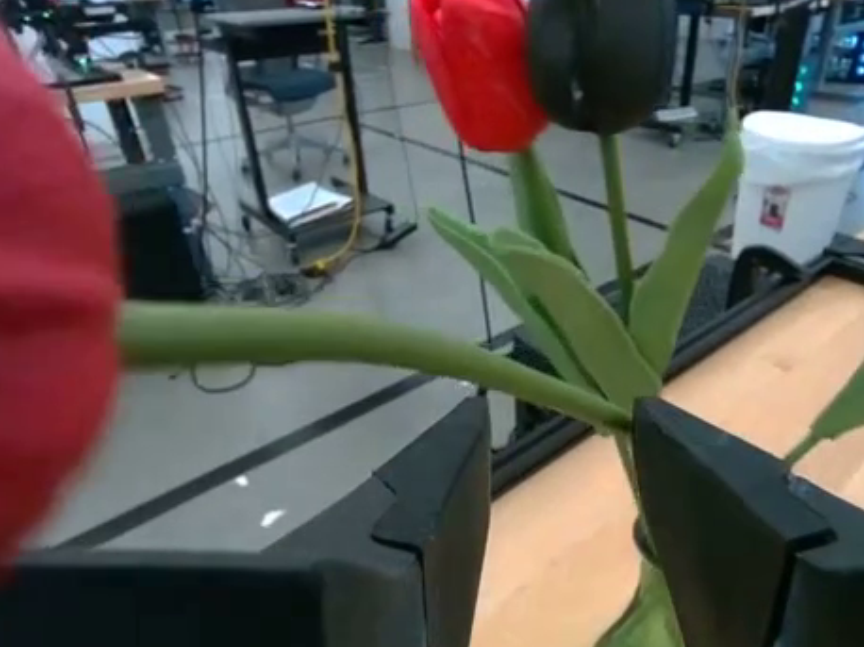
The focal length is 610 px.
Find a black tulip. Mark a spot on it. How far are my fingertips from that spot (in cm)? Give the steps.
Where the fingertips would meet: at (563, 435), depth ≈ 11.0 cm
Black tulip: at (600, 23), depth ≈ 13.4 cm
Forward = object depth − fingertip depth = 13.4 − 11.0 = 2.4 cm
Right of the fingertips ≈ 1.1 cm
Down from the fingertips ≈ -8.6 cm
Total distance = √(forward² + right² + down²) = √(2.4² + 1.1² + (-8.6)²) = 9.0 cm
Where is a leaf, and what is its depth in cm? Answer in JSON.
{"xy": [672, 276], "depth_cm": 15.9}
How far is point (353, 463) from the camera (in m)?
1.78
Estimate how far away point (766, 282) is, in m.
0.70
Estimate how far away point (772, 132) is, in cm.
230.1
